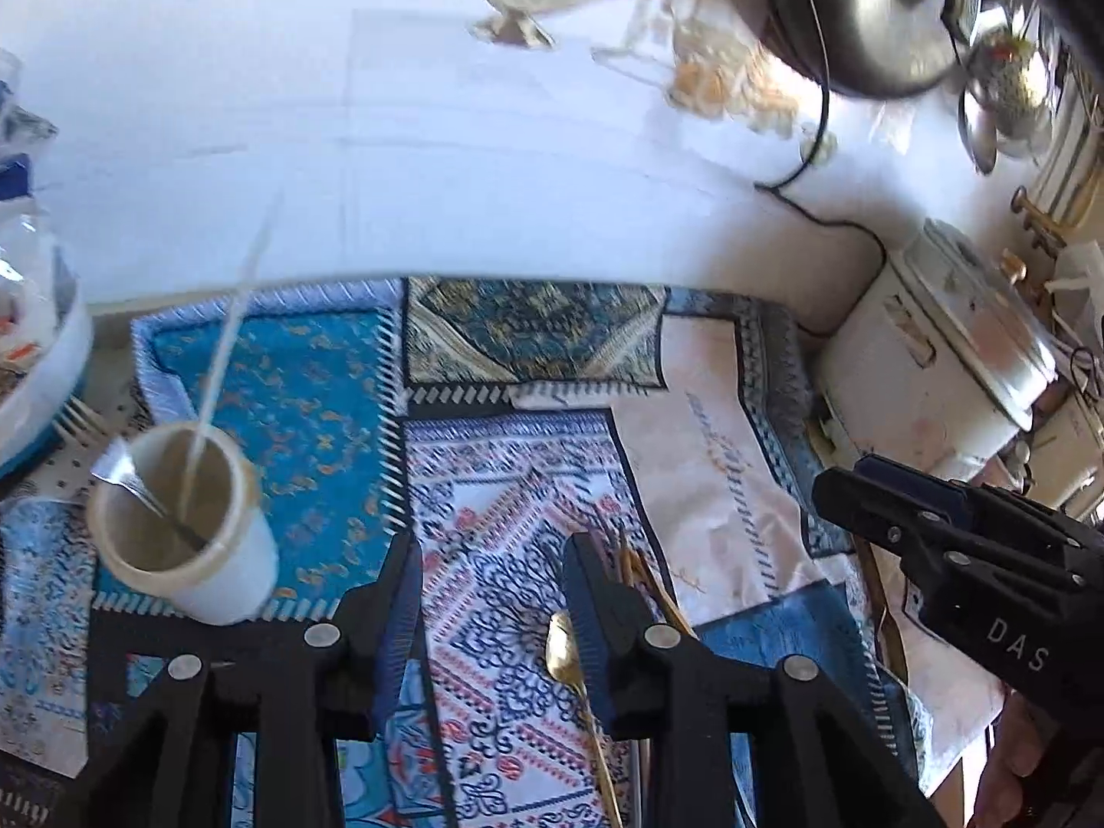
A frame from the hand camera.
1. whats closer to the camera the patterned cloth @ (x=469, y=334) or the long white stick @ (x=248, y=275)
long white stick
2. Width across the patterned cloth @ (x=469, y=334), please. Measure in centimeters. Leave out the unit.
8.4
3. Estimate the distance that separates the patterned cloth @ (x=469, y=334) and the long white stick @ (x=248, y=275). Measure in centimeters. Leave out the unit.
19.6
